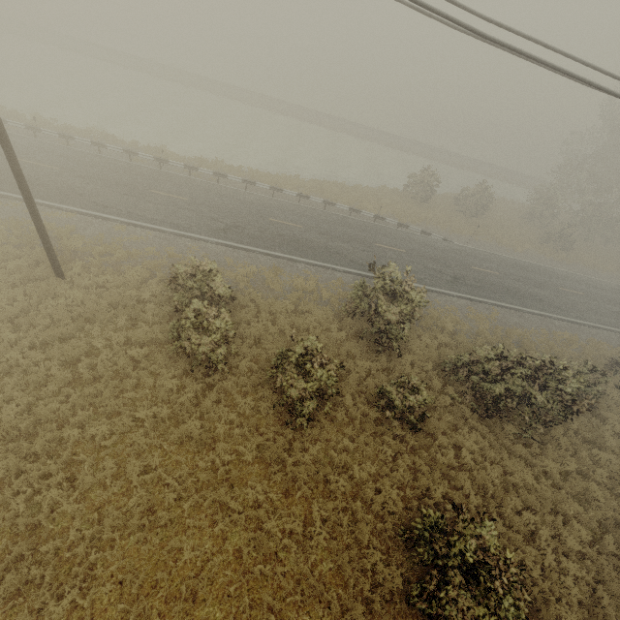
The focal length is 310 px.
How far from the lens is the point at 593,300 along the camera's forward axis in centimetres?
2333

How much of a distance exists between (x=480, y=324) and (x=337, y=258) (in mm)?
9094

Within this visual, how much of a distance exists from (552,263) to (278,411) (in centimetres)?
2921

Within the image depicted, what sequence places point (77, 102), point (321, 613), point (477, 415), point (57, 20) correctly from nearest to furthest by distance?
point (321, 613), point (477, 415), point (77, 102), point (57, 20)

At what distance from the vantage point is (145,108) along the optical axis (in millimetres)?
32938

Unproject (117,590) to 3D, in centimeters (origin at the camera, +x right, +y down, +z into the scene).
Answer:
(-438, 638, 705)

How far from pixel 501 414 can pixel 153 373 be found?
14045 mm

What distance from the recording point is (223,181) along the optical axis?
2323 centimetres

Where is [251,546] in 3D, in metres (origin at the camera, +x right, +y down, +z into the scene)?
(-1.52, 6.15, 8.05)

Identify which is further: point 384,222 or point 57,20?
point 57,20

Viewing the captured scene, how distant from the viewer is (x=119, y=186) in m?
18.6

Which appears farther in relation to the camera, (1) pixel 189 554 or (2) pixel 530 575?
(2) pixel 530 575

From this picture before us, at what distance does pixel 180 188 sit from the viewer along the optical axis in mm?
20297

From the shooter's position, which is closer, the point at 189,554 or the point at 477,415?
the point at 189,554

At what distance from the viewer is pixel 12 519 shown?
734cm

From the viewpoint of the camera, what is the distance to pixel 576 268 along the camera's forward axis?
28078mm

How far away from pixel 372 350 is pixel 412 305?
9.23 ft

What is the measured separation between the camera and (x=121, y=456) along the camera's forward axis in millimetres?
8961

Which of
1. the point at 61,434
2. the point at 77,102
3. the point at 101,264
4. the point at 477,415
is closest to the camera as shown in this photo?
the point at 61,434
